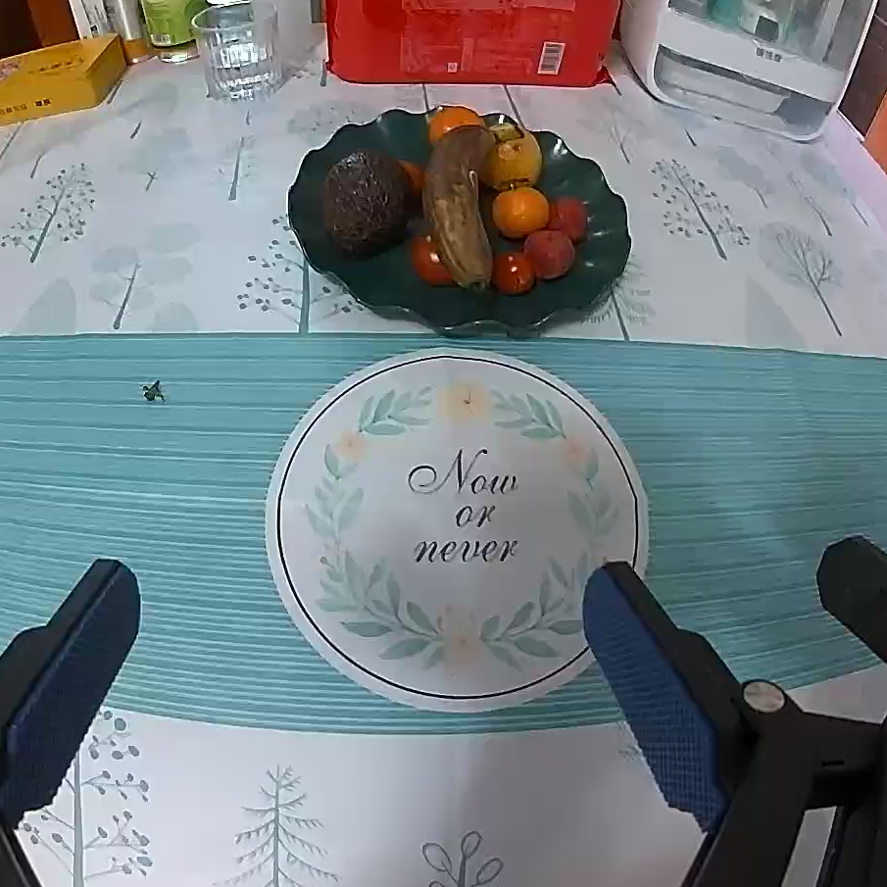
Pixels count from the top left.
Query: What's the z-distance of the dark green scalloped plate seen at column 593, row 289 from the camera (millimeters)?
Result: 359
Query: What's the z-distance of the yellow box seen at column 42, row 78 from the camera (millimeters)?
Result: 520
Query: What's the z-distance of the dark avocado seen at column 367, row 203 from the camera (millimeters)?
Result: 364
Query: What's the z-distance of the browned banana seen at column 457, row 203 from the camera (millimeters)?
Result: 338
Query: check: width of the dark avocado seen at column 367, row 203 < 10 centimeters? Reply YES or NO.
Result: YES
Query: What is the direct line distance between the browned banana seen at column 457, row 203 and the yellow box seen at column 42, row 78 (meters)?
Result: 0.496
